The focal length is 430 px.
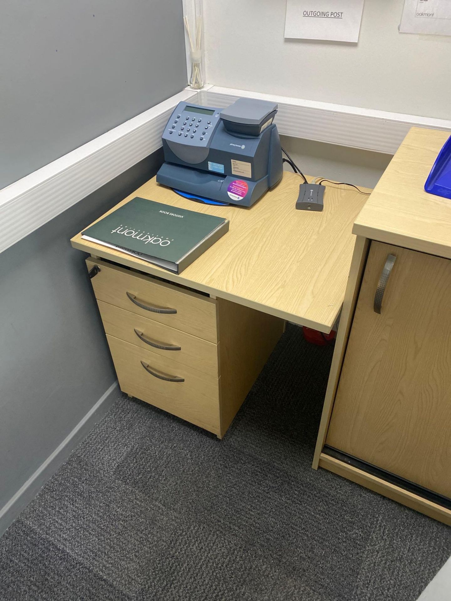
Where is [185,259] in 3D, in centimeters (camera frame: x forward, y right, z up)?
(106, -10, 10)

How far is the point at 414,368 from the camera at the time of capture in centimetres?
102

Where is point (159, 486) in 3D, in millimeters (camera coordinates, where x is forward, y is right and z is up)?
(1407, -215, -610)

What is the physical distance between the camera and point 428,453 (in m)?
1.17

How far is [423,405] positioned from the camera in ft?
3.53

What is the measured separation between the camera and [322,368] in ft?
5.76

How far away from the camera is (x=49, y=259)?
46.6 inches

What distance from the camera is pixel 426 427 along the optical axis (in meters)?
1.12

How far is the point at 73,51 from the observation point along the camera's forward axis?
1.09 m

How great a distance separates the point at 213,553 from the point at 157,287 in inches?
31.2

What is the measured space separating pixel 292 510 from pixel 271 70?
4.67 ft

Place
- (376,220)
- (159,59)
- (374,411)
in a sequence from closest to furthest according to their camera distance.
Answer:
(376,220) < (374,411) < (159,59)

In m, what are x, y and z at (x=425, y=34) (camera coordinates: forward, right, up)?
(1.17, 0.55, 0.73)

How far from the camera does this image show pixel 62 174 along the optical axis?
3.58 feet

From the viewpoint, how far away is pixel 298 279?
3.46ft

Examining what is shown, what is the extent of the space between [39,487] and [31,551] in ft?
0.63

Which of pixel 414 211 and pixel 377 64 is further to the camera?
pixel 377 64

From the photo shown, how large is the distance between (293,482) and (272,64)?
1374mm

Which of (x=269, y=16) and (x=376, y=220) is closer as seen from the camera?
(x=376, y=220)

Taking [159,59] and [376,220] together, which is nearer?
[376,220]

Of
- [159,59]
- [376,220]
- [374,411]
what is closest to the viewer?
[376,220]

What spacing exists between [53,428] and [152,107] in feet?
3.63

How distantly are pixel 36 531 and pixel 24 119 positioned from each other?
1177 mm
